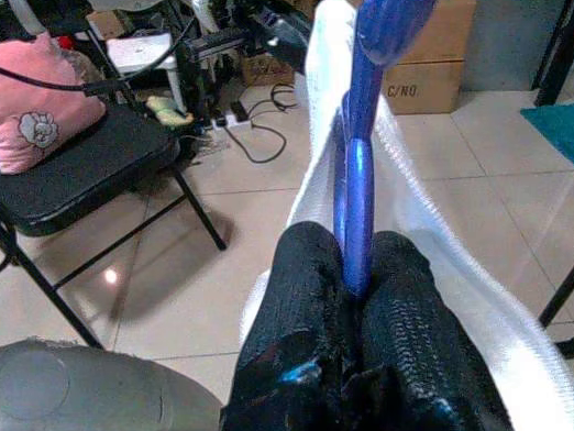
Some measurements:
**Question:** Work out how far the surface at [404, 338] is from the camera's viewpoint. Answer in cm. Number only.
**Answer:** 6.1

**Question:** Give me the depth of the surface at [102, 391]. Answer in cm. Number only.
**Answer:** 36.8

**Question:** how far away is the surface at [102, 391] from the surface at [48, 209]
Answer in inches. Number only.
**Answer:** 26.1

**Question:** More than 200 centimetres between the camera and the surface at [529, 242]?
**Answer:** no

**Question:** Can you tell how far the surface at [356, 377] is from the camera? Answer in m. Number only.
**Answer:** 0.060

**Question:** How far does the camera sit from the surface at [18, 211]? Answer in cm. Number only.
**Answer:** 92.0

